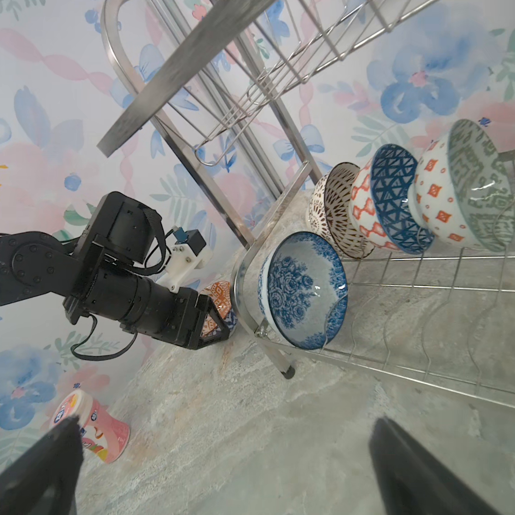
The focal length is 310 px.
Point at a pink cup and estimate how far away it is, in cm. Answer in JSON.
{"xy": [96, 430], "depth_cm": 46.7}
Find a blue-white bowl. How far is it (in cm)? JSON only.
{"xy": [302, 290], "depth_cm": 38.1}
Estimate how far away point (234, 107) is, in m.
0.703
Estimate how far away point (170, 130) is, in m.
0.294
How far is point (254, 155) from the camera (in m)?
0.761
